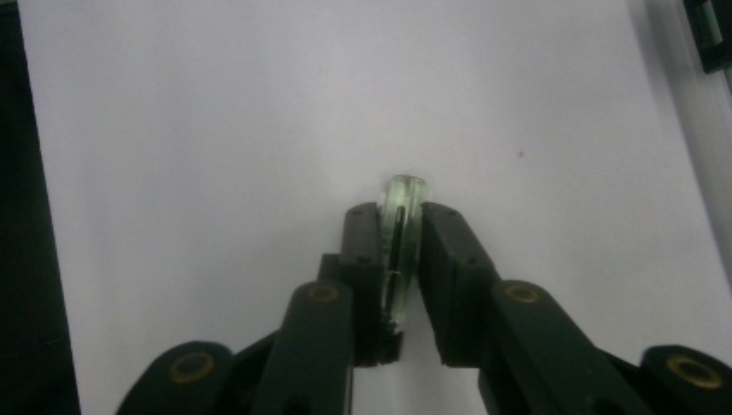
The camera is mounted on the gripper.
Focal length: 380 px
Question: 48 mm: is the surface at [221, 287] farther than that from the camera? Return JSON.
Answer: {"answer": true}

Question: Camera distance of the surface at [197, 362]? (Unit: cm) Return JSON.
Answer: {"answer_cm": 5.5}

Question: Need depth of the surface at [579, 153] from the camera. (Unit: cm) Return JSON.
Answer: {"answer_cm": 11.1}

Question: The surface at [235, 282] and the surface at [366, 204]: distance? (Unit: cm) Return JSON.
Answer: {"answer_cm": 4.5}

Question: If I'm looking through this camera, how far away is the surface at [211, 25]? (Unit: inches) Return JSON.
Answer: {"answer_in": 4.5}

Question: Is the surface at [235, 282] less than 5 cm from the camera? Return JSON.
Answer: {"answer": false}

